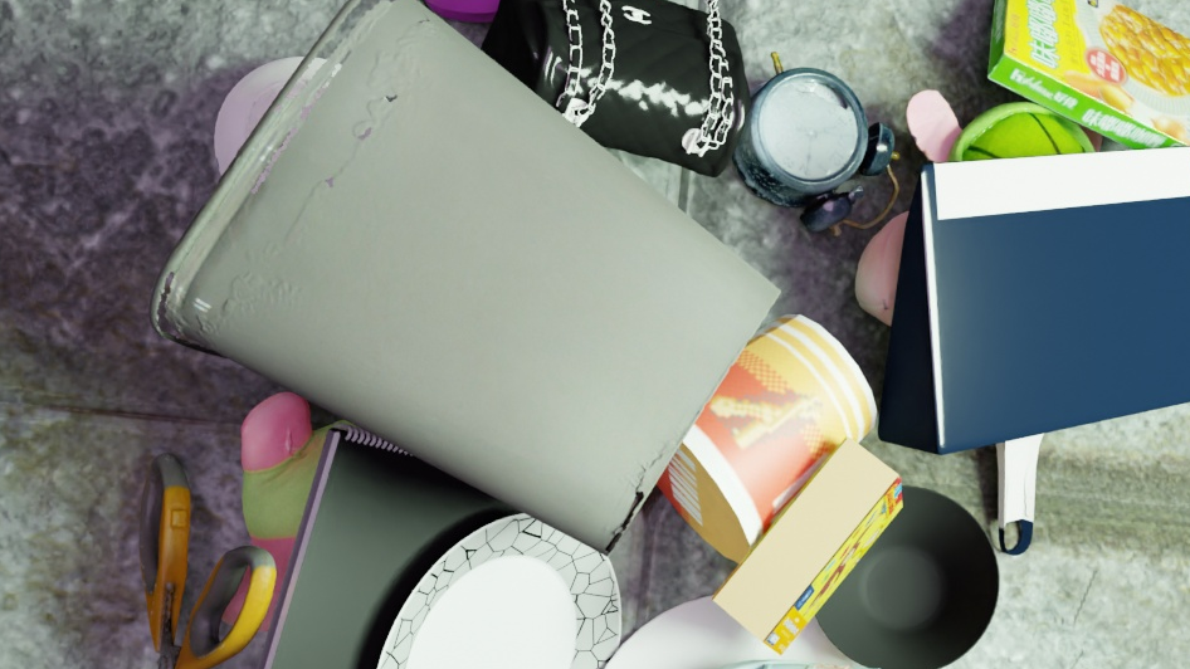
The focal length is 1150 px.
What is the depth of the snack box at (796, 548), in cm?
71.7
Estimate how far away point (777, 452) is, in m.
0.673
